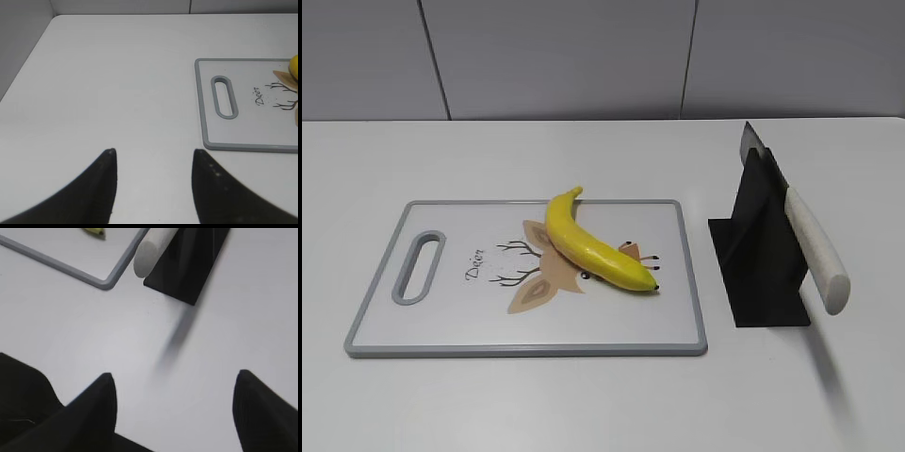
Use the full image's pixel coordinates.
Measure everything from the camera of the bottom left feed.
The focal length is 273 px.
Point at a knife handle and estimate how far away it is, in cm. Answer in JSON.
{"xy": [159, 237], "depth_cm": 22.3}
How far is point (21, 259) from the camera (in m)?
0.38
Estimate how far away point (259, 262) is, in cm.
41.0
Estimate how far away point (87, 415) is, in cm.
8.5
